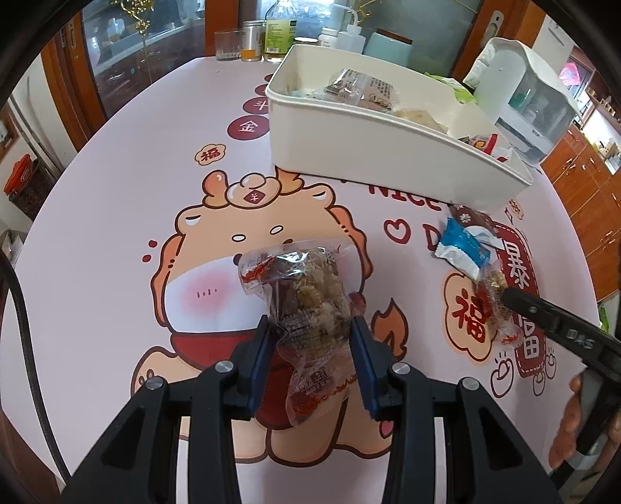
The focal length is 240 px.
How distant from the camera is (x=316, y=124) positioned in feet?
0.55

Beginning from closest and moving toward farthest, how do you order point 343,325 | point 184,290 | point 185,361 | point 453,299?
point 343,325, point 185,361, point 184,290, point 453,299

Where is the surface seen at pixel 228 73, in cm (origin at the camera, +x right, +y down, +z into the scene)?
(-16.5, -39.0, 35.6)

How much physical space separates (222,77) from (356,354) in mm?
514

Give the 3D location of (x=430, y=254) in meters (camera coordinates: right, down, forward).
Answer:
(0.117, -0.008, 0.209)

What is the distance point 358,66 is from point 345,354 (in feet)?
1.32

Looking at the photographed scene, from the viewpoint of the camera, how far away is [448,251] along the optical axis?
7.86 inches

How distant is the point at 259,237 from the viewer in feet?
0.63

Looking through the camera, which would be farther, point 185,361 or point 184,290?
point 184,290

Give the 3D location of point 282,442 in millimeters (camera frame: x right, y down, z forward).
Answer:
(-17, 120, 126)

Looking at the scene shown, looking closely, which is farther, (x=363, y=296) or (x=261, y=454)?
(x=363, y=296)

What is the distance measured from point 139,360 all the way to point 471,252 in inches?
11.86

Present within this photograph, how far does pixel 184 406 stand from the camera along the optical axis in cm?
6.1

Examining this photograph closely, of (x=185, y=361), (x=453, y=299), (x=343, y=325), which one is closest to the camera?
(x=343, y=325)

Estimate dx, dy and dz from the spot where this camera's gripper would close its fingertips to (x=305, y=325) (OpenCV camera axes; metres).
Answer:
(-0.001, -0.005, -0.021)

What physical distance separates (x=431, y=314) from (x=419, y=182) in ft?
0.44

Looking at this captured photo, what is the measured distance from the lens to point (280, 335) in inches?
4.46

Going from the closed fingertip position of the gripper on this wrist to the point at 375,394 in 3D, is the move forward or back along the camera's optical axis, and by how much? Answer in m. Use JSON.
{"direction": "back", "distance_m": 0.062}

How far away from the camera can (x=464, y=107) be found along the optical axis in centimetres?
28.9

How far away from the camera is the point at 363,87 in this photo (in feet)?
0.73

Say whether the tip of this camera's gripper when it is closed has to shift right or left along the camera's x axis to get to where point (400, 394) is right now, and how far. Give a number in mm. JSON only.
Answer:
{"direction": "right", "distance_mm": 31}

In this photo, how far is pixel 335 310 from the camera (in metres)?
0.11

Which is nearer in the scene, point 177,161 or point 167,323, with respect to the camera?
point 167,323

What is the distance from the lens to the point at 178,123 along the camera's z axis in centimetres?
25.7

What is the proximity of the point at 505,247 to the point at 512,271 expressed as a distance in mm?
35

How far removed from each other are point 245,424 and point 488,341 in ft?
0.74

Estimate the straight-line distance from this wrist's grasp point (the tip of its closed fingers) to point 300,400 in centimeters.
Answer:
5.8
